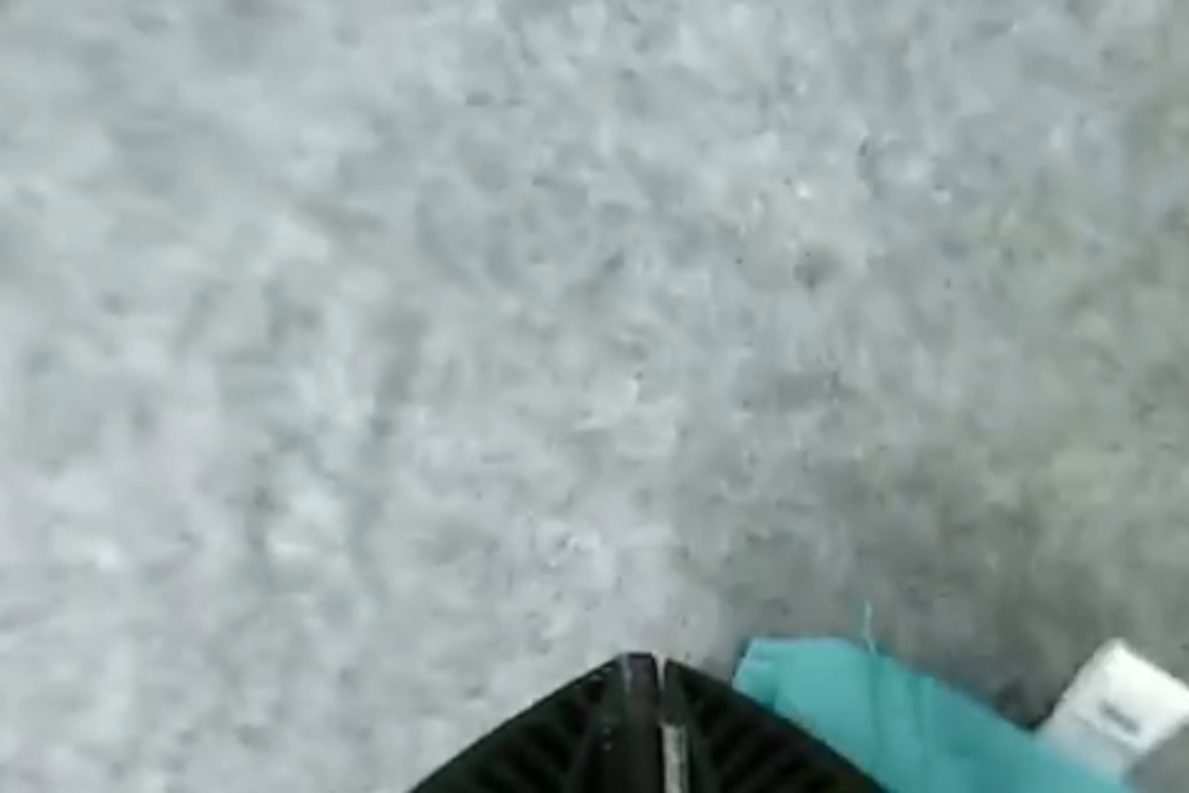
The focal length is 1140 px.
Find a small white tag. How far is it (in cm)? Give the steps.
Position in the image: (1120, 698)
Opposite edges: (1084, 764), (1158, 666)
Span in pixels = √((1158 − 1084)² + (764 − 666)²) = 123 px
Actual span ≈ 1.5 cm
Depth = focal length × actual span / span in pixels = 1140 × 1.5 / 123 = 13.9 cm
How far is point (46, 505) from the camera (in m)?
0.13
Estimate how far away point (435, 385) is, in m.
0.13
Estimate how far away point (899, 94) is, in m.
0.12
